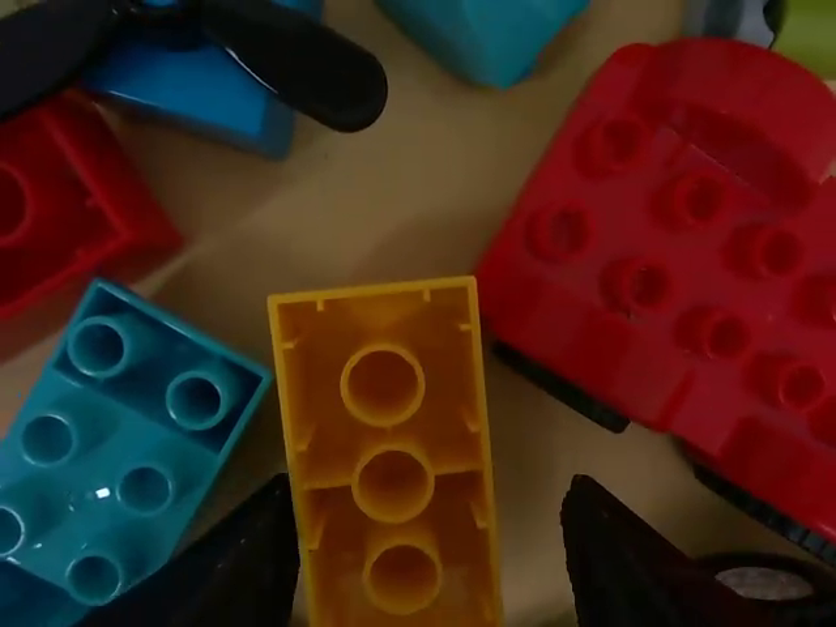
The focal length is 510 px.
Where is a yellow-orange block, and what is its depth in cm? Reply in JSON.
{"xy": [379, 365], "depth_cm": 8.5}
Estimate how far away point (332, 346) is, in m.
0.09
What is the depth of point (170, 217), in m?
0.10
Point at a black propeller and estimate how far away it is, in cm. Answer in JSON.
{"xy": [315, 68], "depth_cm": 7.4}
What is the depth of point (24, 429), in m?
0.08
